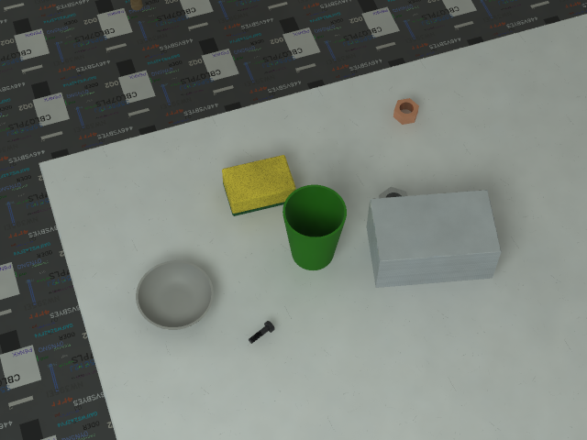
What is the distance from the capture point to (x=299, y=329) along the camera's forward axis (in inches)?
58.34

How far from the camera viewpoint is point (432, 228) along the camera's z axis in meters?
1.48

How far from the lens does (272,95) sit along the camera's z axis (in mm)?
2687

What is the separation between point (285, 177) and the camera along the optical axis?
1.56 metres

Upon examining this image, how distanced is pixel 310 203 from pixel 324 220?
3.8 centimetres

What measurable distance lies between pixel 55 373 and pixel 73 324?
112 mm

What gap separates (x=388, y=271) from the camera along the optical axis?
4.851 ft

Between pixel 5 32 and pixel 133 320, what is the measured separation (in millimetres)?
1501

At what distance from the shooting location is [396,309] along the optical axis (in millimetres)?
1498

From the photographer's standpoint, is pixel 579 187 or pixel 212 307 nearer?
pixel 212 307

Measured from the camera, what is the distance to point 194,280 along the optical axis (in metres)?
1.50

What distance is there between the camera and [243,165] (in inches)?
61.81

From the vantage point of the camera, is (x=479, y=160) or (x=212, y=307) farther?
(x=479, y=160)

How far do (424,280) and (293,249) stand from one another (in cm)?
17.8

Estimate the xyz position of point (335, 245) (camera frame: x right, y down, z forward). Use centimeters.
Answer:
(5.4, 3.3, 148.2)

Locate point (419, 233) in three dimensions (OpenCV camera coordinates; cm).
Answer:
(16.2, 1.7, 147.4)
